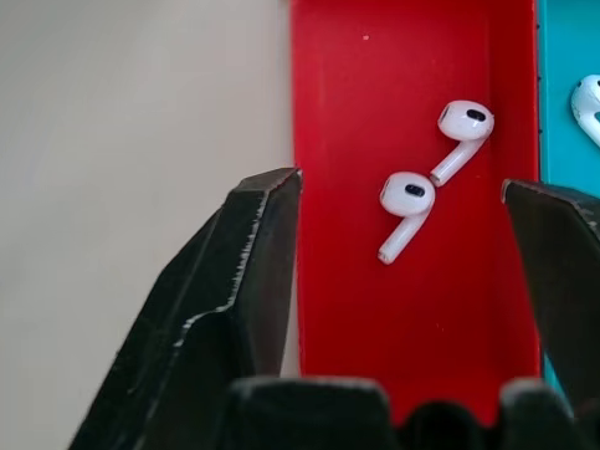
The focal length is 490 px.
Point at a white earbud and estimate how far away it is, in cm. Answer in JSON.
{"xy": [596, 93], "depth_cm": 18.7}
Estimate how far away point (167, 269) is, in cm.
6.6
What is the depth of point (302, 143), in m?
0.172
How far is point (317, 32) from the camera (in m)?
0.173
